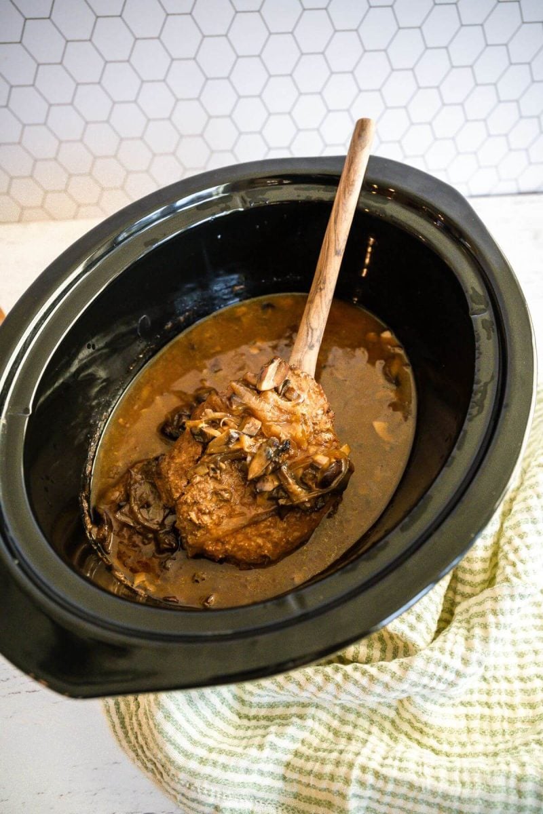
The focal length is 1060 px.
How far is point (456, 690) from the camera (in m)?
0.647
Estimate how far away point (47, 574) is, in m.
0.585
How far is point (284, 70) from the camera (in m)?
0.832
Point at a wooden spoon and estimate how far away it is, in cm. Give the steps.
Position in the image: (334, 248)
Edge pixels: (302, 367), (368, 119)
Size in the image = sqrt((368 - 302)**2 + (367 - 119)**2) = 257 px
Real size ~ 17.0 cm
Depth = focal length * real size / size in the image = 1060 * 17.0 / 257 = 70.1 cm
